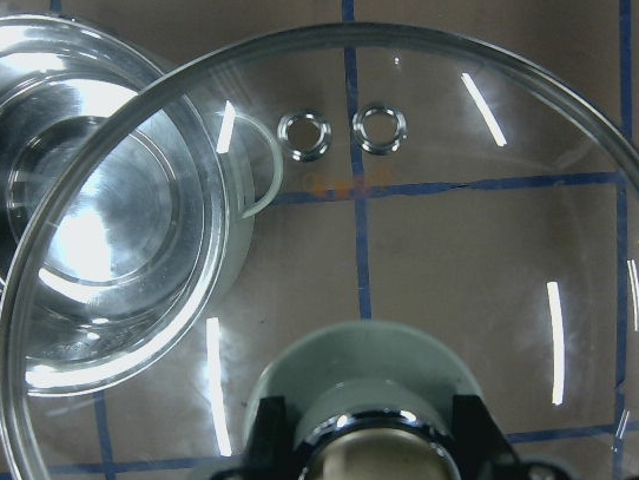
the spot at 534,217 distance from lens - 47.8cm.
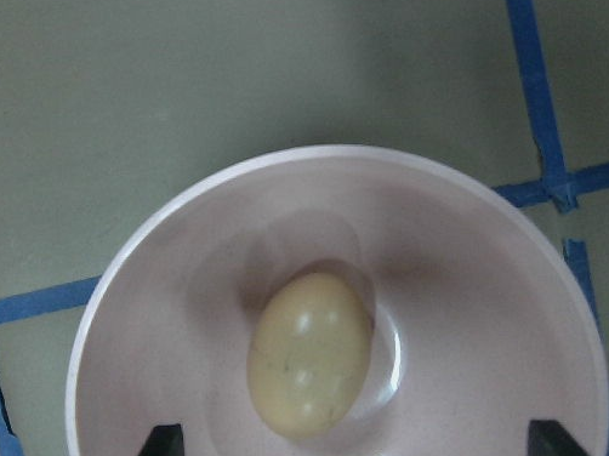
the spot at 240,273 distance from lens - 20.8cm.
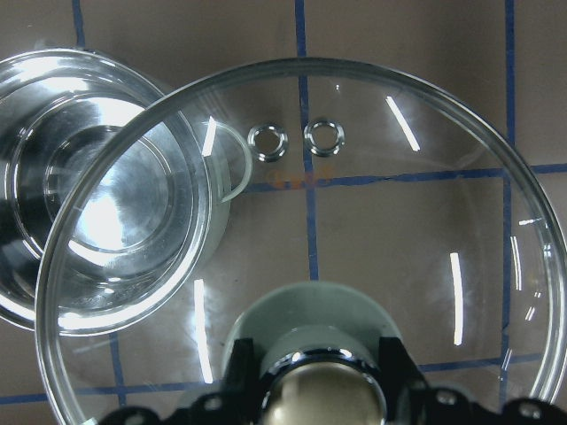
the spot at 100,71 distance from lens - 34.4cm.
